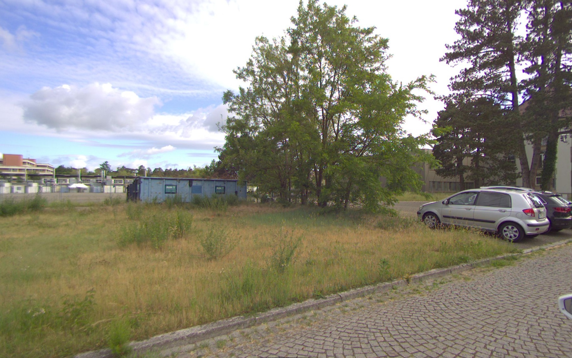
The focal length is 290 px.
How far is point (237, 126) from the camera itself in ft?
49.4

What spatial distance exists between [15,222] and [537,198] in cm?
1829

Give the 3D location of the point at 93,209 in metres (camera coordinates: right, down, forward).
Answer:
(-7.97, 1.11, 11.98)

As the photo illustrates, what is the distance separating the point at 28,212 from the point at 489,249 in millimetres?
16627

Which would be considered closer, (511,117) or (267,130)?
(267,130)

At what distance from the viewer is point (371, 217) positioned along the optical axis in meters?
11.3

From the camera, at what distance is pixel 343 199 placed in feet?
44.5

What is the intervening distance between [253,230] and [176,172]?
1153cm

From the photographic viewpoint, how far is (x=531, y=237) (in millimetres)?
9207

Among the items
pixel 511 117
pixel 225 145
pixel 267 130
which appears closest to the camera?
pixel 267 130

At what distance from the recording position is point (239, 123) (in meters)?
14.7

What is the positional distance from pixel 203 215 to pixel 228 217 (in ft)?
4.81

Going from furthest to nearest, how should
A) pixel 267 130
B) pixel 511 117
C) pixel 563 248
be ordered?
1. pixel 511 117
2. pixel 267 130
3. pixel 563 248

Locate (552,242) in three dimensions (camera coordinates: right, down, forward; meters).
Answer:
(7.87, 1.75, 8.74)

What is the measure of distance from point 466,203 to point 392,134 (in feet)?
14.7

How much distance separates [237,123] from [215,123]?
5.54 metres

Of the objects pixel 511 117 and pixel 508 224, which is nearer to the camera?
pixel 508 224

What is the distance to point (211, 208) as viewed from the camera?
13.1m

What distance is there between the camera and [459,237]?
762 centimetres

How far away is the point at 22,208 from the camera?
40.3 feet

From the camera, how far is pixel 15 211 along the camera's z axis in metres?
12.1

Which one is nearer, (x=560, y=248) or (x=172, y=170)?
(x=560, y=248)

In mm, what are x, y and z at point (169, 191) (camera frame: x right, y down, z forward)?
(-6455, 554, 16016)
